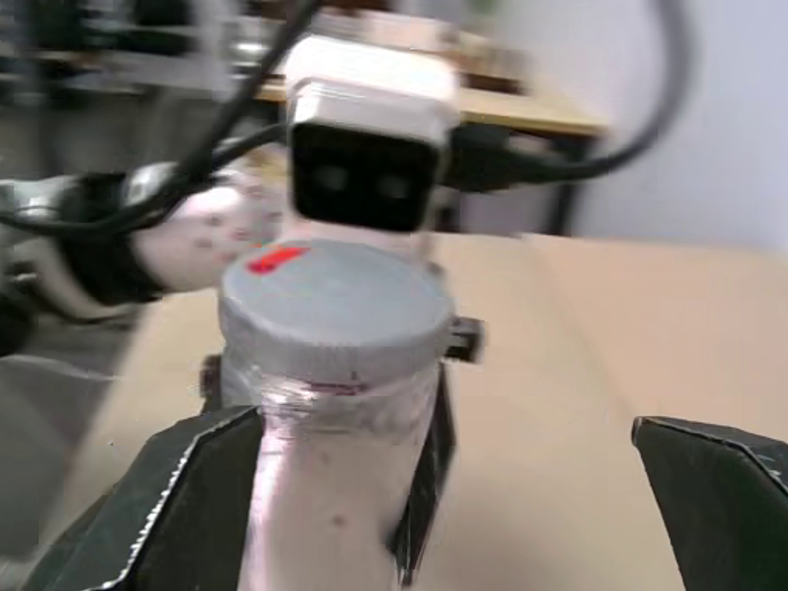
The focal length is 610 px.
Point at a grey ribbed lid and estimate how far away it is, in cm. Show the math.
Location: (315, 310)
Endpoints: (222, 302), (449, 323)
Span in pixels = √((449 - 222)² + (323 - 302)²) = 228 px
Actual span ≈ 4.7 cm
Depth = focal length × actual span / span in pixels = 610 × 4.7 / 228 = 12.6 cm
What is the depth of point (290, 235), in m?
0.191
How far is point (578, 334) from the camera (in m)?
0.572
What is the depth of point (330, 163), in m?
0.167
